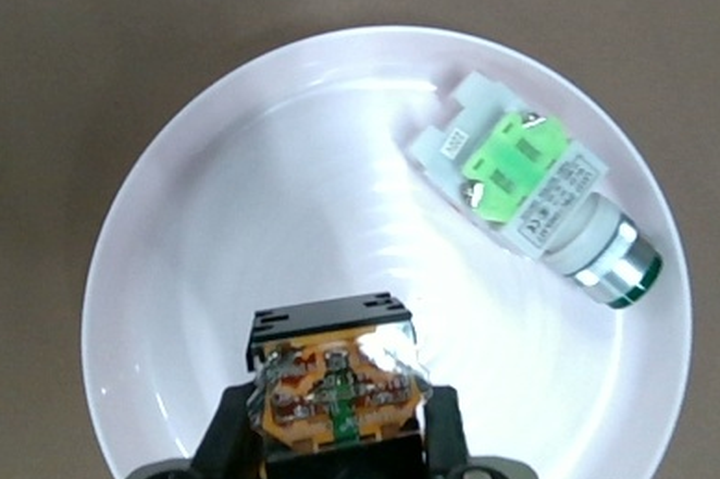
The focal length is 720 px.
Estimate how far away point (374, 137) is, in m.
0.228
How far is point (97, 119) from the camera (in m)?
0.221
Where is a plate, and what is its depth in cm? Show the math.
Pixel: (278, 196)
Edge pixels: (96, 245), (686, 274)
Apparent size = √((686 − 96)² + (274 − 245)²) = 591 px
Physical size ≈ 17.9 cm
Distance from the camera = focal length × physical size ÷ apparent size = 720 × 17.9 ÷ 591 = 21.8 cm
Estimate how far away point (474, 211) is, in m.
0.208
